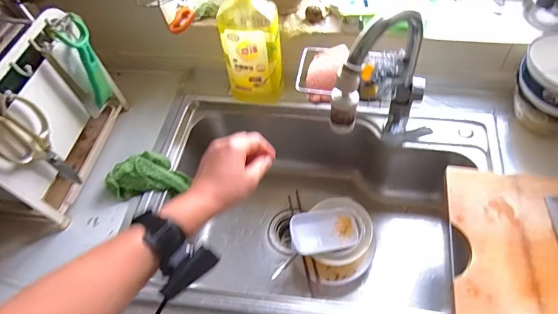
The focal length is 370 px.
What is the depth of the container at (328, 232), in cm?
78.3
